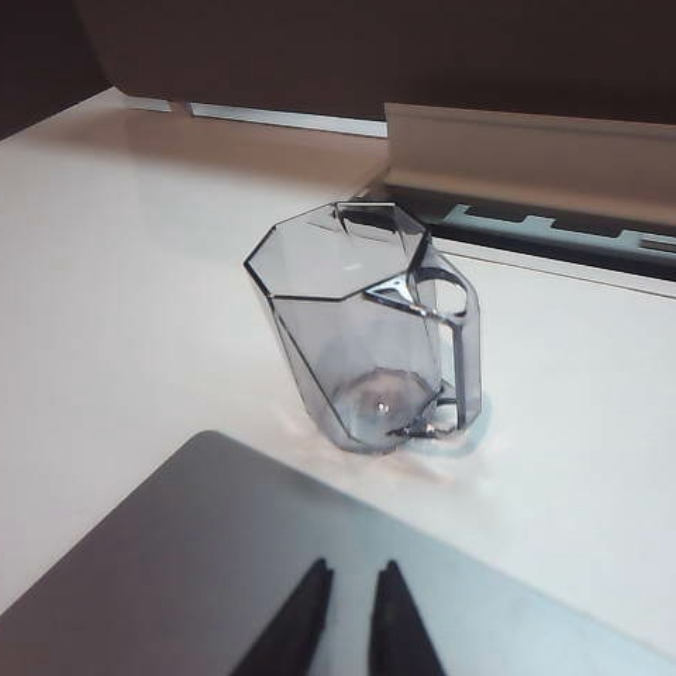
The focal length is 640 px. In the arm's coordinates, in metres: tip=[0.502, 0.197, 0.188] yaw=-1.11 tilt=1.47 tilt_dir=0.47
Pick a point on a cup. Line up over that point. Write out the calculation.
Cup: at (368, 330)
Going straight down, the gripper lands: below the picture
Offset right in the picture ≈ -0.022 m
Offset up in the picture ≈ 0.153 m
Picture right, in the arm's axes = (cos(yaw), sin(yaw)) = (cos(-1.11), sin(-1.11)) = (0.445, -0.896)
Picture up, in the arm's axes = (-sin(yaw), cos(yaw)) = (0.896, 0.445)
Move = offset right × picture right + offset up × picture up = -0.022 × (0.445, -0.896) + 0.153 × (0.896, 0.445) = (0.127, 0.088) m
Target = tip + move = (0.502, 0.197) + (0.127, 0.088) = (0.629, 0.285) m
Length of the move = √(0.127² + 0.088²) = 0.155 m
Lined up already (within 0.02 m)? 0.155 ≥ 0.02, so no
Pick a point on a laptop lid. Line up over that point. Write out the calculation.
Laptop lid: at (242, 562)
Going straight down, the gripper lands: below the picture
Offset right in the picture ≈ -0.079 m
Offset up in the picture ≈ 0.095 m
Picture right, in the arm's axes = (cos(yaw), sin(yaw)) = (cos(-1.11), sin(-1.11)) = (0.445, -0.896)
Picture up, in the arm's axes = (-sin(yaw), cos(yaw)) = (0.896, 0.445)
Move = offset right × picture right + offset up × picture up = -0.079 × (0.445, -0.896) + 0.095 × (0.896, 0.445) = (0.050, 0.113) m
Target = tip + move = (0.502, 0.197) + (0.050, 0.113) = (0.552, 0.310) m
Length of the move = √(0.050² + 0.113²) = 0.124 m
Lined up already (within 0.02 m)? 0.124 ≥ 0.02, so no
